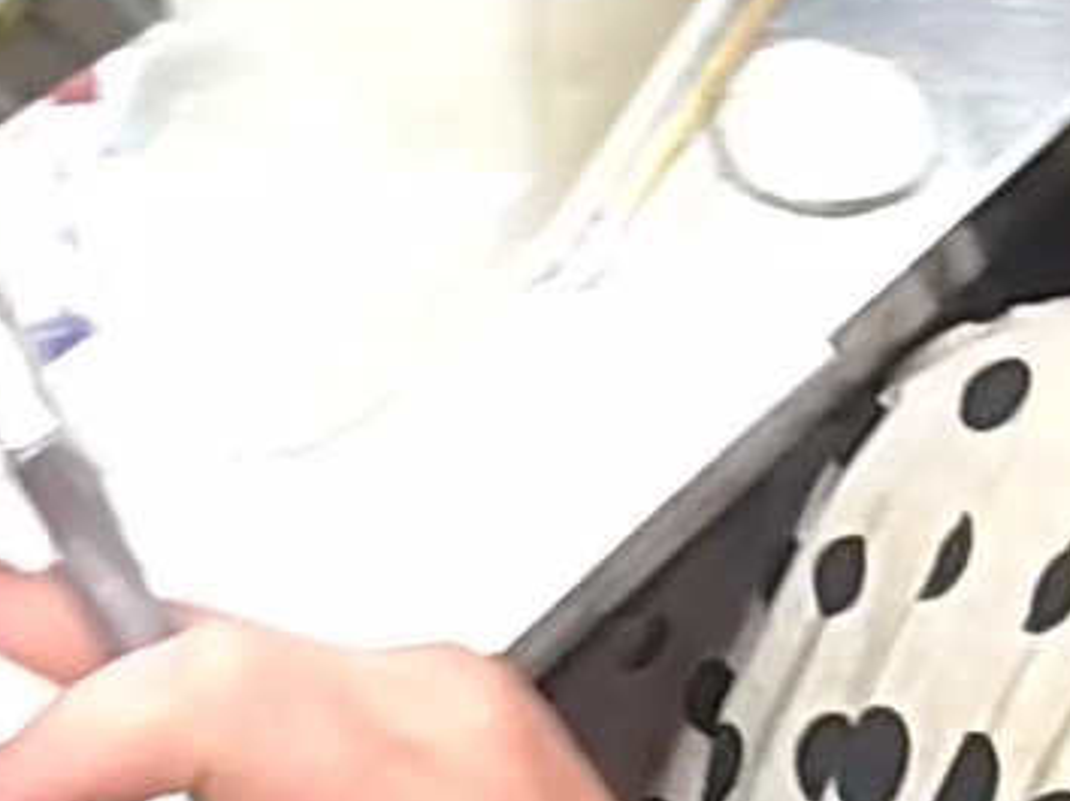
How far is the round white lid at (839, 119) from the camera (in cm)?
64.0
